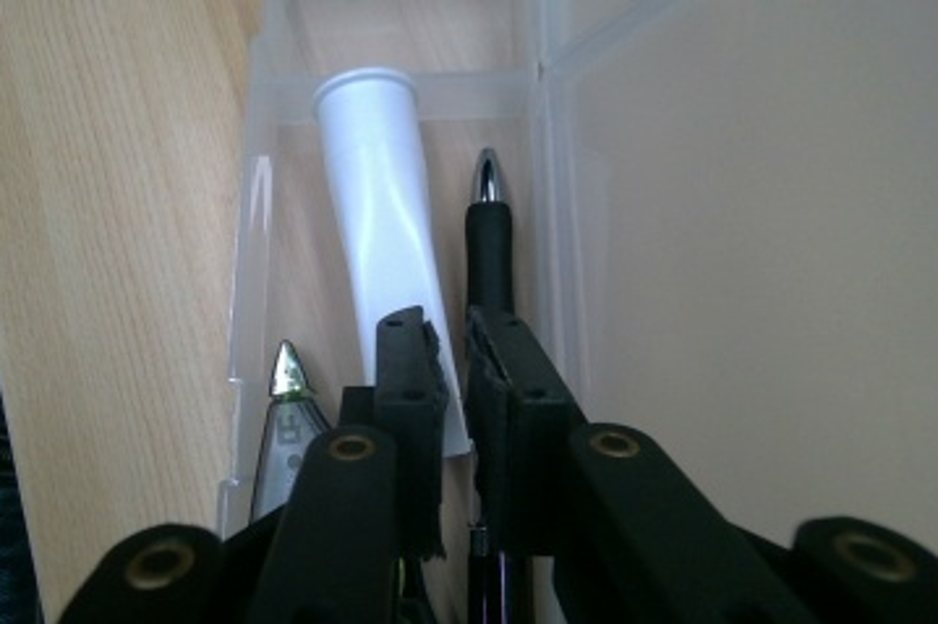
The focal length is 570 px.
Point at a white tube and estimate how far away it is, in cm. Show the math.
Pixel: (367, 116)
Opposite edges: (350, 271), (436, 257)
Size in pixels = √((436 - 350)² + (271 - 257)²) = 87 px
Real size ≈ 1.8 cm
Depth = focal length × real size / size in pixels = 570 × 1.8 / 87 = 11.8 cm
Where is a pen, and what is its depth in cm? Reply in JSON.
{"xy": [293, 416], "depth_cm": 13.5}
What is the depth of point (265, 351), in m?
0.15
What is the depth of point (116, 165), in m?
0.16
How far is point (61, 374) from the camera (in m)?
0.15
